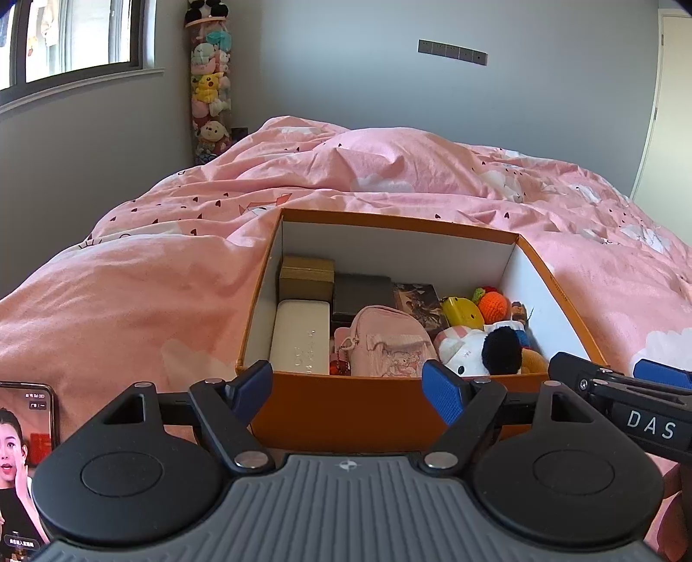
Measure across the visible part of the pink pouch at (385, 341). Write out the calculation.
Actual size ≈ 8.0 cm
Edges: (345, 340), (432, 343)
Size in the image = √((432 - 345)² + (343 - 340)²) = 87 px
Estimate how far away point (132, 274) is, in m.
0.246
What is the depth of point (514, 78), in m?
1.518
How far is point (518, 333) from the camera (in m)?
0.312
